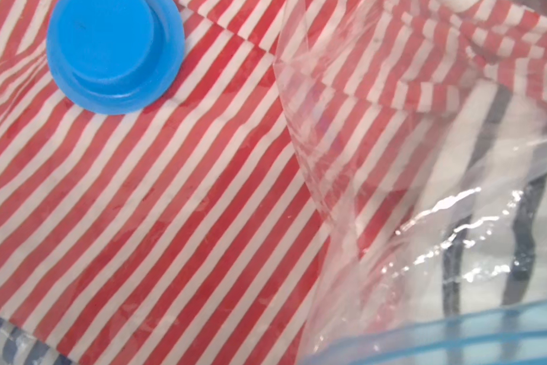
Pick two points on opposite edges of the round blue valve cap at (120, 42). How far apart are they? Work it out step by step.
Physical span ≈ 4.8 cm
Opposite edges: (46, 42), (184, 42)
Apparent span = 184 - 46 = 138 px
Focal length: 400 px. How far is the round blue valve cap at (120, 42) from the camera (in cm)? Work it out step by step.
Distance from the camera = focal length × physical span / apparent span = 400 × 4.8 / 138 = 13.9 cm
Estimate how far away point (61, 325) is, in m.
0.143
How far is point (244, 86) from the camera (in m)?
0.155
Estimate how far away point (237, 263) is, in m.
0.145
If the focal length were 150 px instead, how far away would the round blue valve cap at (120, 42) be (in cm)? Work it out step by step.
Distance from the camera = focal length × physical span / apparent span = 150 × 4.8 / 138 = 5.2 cm
